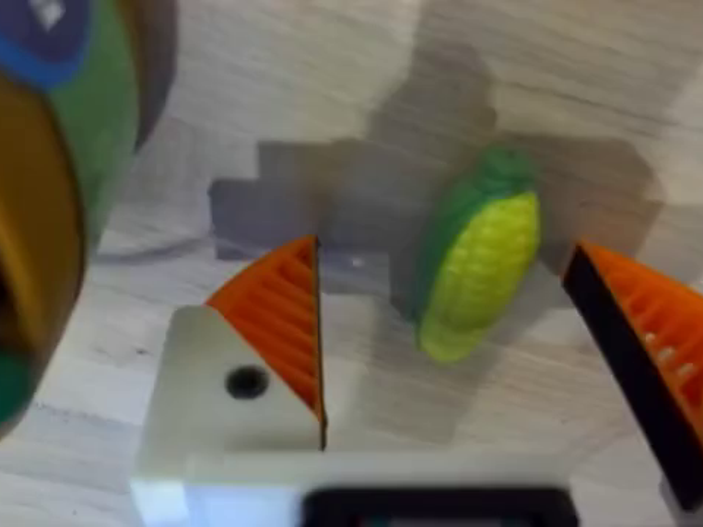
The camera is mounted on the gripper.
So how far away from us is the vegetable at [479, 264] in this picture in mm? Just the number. 189
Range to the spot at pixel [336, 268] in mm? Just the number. 206
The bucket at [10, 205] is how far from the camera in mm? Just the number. 75
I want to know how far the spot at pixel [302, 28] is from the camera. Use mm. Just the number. 158
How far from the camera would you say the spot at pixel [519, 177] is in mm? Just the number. 184
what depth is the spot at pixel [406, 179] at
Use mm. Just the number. 185
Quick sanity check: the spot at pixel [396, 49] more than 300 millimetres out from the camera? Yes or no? No
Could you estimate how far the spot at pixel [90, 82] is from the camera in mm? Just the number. 99
